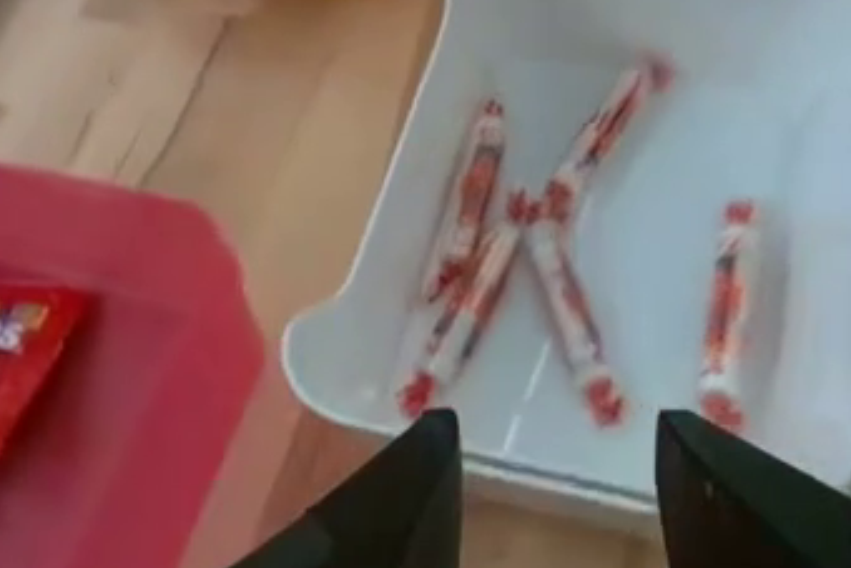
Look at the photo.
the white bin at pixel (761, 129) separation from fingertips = 9 inches.
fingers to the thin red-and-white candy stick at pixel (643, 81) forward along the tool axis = 9 inches.
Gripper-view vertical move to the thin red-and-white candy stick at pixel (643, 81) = Up.
